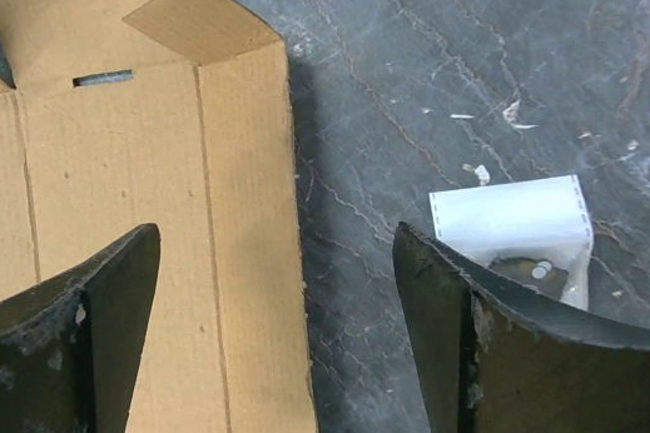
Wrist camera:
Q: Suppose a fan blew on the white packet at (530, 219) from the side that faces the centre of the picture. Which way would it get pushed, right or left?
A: Right.
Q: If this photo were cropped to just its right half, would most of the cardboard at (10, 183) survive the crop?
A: No.
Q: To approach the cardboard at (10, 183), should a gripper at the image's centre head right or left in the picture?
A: Left.
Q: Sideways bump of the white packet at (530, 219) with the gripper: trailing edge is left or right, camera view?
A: Left.
